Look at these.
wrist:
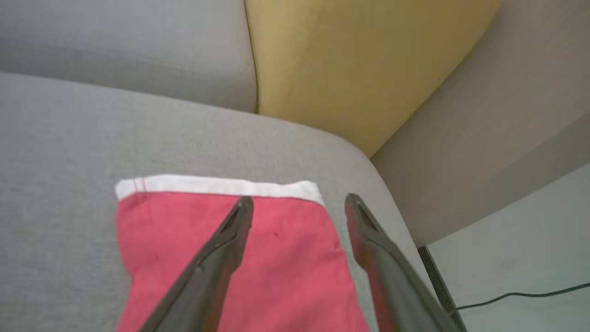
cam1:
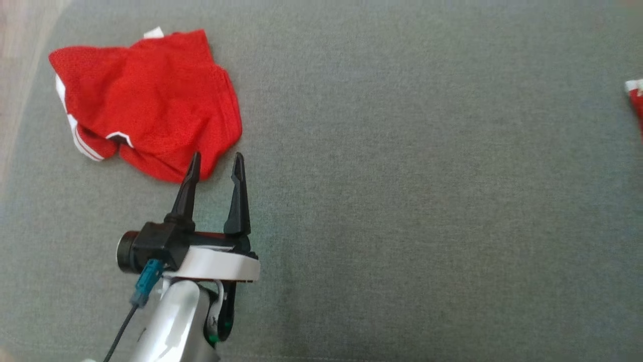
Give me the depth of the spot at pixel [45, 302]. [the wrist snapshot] ~12.4cm
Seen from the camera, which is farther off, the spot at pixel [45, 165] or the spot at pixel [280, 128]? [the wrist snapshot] the spot at pixel [280, 128]
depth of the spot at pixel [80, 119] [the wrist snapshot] ~20.8cm
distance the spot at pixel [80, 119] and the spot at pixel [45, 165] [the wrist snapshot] ~6.1cm
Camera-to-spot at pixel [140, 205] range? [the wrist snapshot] ~14.6cm
